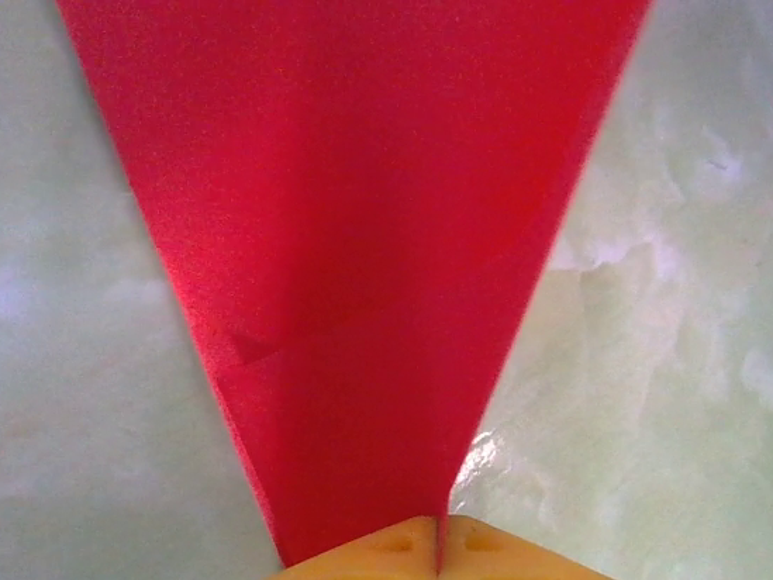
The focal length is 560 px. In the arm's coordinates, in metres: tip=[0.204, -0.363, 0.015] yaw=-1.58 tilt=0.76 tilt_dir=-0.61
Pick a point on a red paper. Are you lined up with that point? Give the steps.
Red paper: at (352, 169)
Going straight down, the gripper lands at: (430, 507)
Offset right in the image ≈ -0.017 m
Offset up in the image ≈ 0.058 m
Image right, in the arm's axes = (cos(yaw), sin(yaw)) = (cos(-1.58), sin(-1.58)) = (-0.009, -1.000)
Image up, in the arm's axes = (-sin(yaw), cos(yaw)) = (1.000, -0.009)
Move = offset right * image right + offset up * image up = -0.017 * (-0.009, -1.000) + 0.058 * (1.000, -0.009) = (0.058, 0.016) m
New position = tip + move = (0.204, -0.363) + (0.058, 0.016) = (0.262, -0.347) m
Distance to move = sqrt(0.058^2 + 0.016^2) = 0.060 m
Lined up (within 0.02 m)? 0.060 >= 0.02, so no
